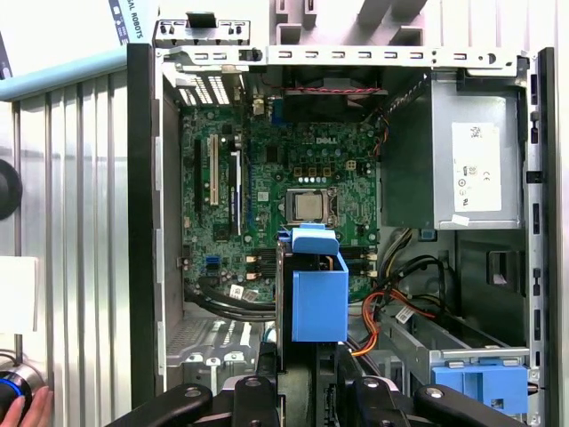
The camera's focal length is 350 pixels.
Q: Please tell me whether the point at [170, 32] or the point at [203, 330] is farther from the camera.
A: The point at [203, 330].
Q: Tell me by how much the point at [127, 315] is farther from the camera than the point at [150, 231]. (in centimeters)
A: 16.9 cm.
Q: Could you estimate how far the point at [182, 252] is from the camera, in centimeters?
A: 43.0 cm.
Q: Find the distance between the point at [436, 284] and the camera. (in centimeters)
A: 45.9 cm.
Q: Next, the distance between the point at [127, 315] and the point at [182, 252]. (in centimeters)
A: 11.6 cm.
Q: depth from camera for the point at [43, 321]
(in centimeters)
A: 44.7 cm.
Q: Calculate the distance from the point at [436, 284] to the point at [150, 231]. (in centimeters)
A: 36.2 cm.
